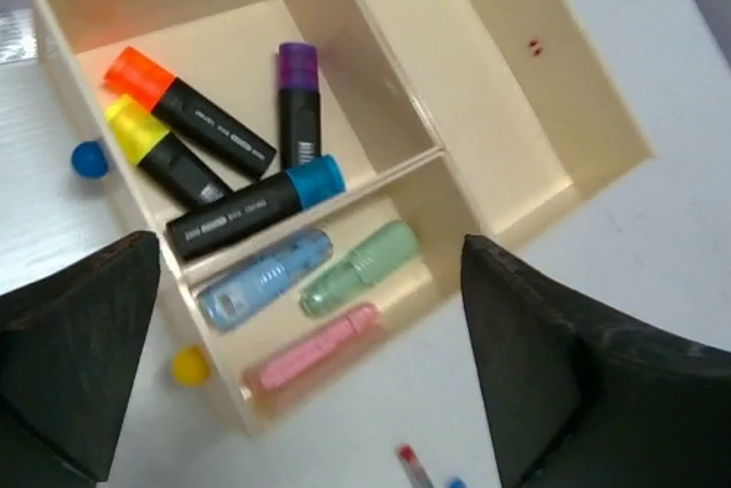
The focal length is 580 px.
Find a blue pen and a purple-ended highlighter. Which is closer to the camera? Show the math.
Blue pen: at (242, 293), depth ≈ 31.5 cm
Purple-ended highlighter: at (298, 66), depth ≈ 36.3 cm
Comparison: 31.5 < 36.3
Answer: blue pen
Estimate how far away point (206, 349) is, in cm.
25.0
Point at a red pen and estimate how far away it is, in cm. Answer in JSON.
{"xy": [416, 471], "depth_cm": 34.2}
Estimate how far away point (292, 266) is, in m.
0.33
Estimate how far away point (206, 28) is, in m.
0.36
